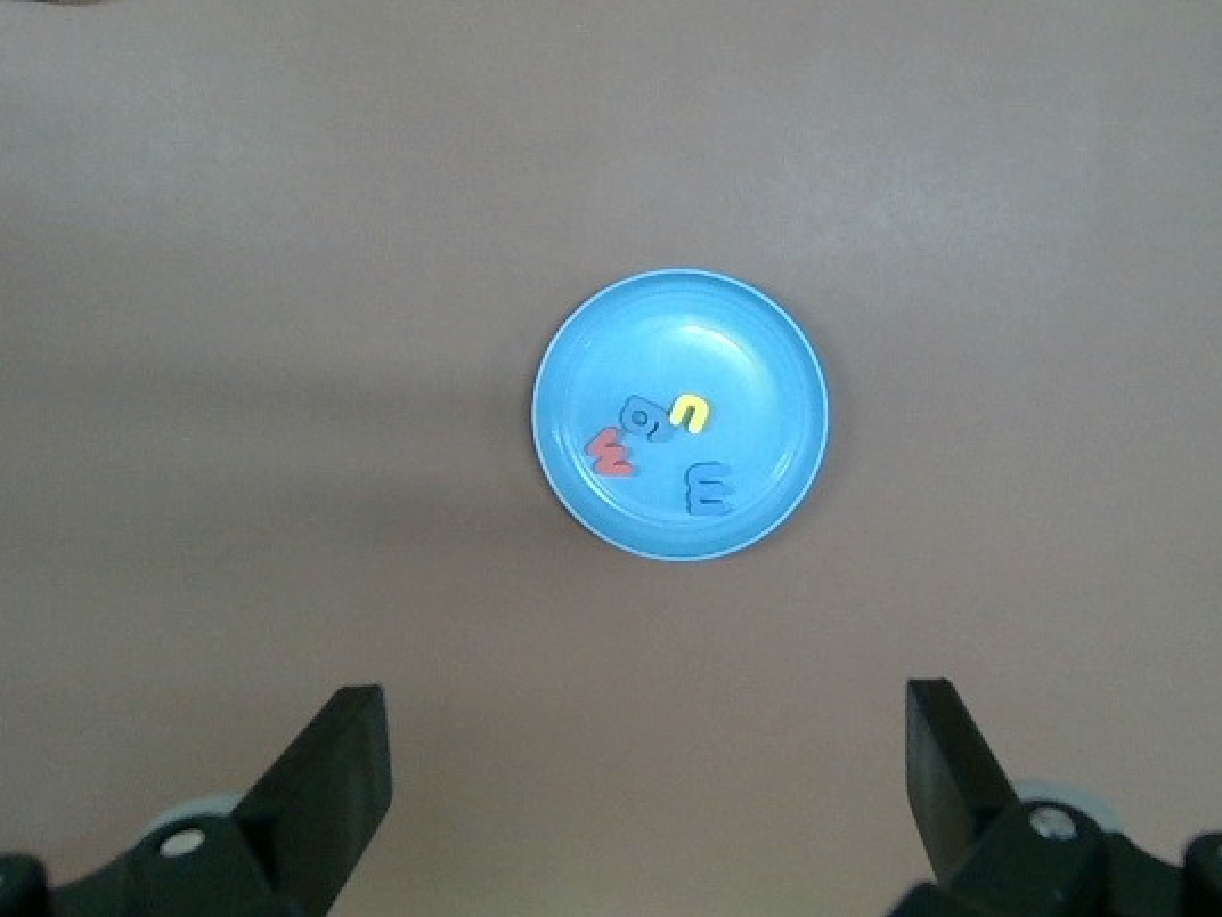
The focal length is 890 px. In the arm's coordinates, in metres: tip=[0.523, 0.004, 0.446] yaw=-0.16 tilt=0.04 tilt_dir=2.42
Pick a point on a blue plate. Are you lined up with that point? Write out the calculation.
Blue plate: pixel (682, 416)
Spot straight below the gripper: (705, 397)
Error right in the image ≈ -0.015 m
Error up in the image ≈ -0.013 m
Image right, in the arm's axes = (cos(yaw), sin(yaw)) = (cos(-0.16), sin(-0.16)) = (0.987, -0.159)
Image up, in the arm's axes = (-sin(yaw), cos(yaw)) = (0.159, 0.987)
Move = error right * image right + error up * image up = -0.015 * (0.987, -0.159) + (-0.013) * (0.159, 0.987) = (-0.017, -0.010) m
Target = tip + move = (0.523, 0.004) + (-0.017, -0.010) = (0.506, -0.006) m
Length of the move = sqrt((-0.017)^2 + (-0.010)^2) = 0.01972 m
Lined up (within 0.02 m)? 0.01972 < 0.02, so yes
